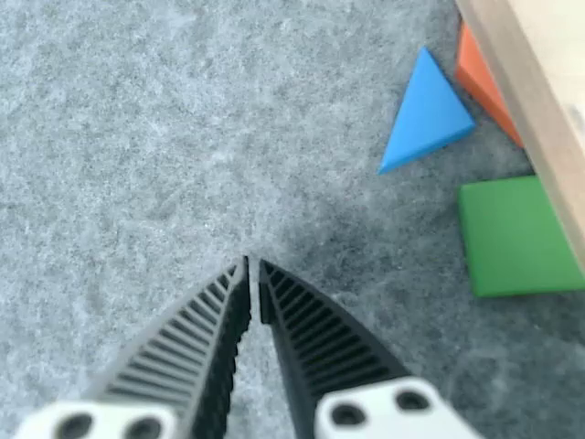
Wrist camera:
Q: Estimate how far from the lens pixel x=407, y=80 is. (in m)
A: 0.139
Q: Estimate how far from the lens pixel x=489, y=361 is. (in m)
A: 0.123
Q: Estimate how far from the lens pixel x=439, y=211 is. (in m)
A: 0.131
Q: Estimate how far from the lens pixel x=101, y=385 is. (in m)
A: 0.081
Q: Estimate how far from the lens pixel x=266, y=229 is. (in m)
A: 0.144
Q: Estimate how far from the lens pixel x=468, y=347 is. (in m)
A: 0.124
